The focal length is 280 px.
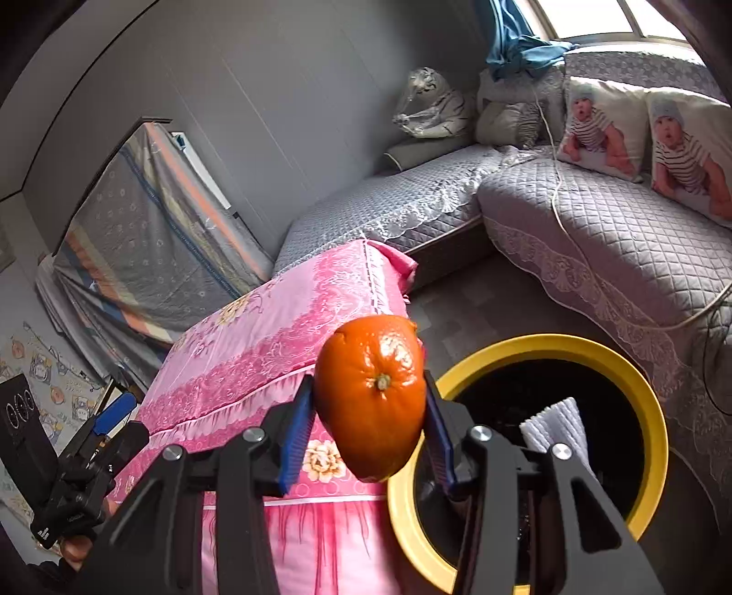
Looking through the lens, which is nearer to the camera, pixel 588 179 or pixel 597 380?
pixel 597 380

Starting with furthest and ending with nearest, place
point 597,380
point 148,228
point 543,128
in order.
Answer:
point 148,228 → point 543,128 → point 597,380

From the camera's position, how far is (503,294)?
1.052m

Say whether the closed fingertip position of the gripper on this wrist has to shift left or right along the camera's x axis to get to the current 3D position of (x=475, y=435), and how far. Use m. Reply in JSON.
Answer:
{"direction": "right", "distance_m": 0.032}

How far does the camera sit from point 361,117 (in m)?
1.601

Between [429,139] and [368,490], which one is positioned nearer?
[368,490]

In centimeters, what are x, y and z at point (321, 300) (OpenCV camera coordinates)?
(-7.9, -2.1, 49.0)

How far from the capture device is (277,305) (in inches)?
22.60

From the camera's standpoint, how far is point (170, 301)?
5.061 feet

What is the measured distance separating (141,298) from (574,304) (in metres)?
2.297

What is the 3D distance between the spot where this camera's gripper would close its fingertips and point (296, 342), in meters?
0.316

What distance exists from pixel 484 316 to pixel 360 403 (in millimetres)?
1042

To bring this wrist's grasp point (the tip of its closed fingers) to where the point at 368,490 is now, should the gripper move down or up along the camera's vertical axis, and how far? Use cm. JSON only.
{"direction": "down", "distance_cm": 14.2}

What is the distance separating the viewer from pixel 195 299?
1571 mm

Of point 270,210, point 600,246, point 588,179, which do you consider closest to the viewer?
point 600,246

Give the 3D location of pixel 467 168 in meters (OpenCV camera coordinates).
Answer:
(0.468, -0.664, 1.122)

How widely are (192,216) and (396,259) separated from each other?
4.208ft

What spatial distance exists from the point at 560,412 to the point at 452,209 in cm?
95.8

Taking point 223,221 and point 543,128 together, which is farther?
point 223,221

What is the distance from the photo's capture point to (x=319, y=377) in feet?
0.349

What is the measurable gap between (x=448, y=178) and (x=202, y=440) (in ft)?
4.044

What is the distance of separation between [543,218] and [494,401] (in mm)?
590

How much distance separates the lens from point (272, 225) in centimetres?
193.7

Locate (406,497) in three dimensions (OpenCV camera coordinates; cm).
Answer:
(3.7, 17.2, 21.9)

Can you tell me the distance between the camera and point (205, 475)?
6.1cm

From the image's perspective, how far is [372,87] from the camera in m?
1.479

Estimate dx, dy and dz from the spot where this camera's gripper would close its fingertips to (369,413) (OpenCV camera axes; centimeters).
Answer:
(0.0, -0.1, -3.5)
